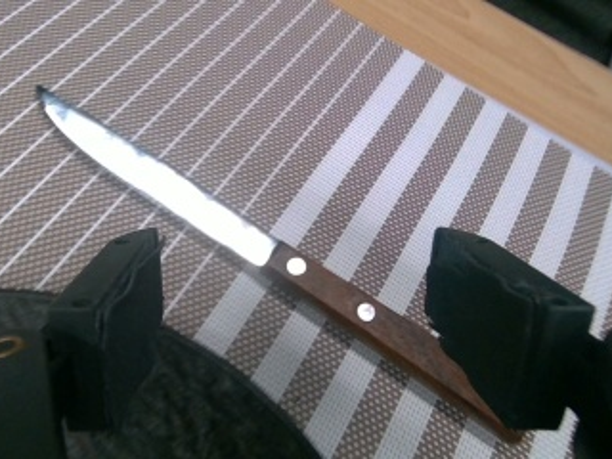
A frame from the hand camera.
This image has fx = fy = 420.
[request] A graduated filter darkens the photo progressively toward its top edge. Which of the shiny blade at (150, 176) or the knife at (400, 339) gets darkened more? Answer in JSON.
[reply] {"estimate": "the shiny blade"}
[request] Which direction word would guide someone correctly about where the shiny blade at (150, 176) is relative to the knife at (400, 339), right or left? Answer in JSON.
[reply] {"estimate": "left"}
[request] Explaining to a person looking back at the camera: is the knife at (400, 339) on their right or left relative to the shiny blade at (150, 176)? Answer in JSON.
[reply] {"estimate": "left"}
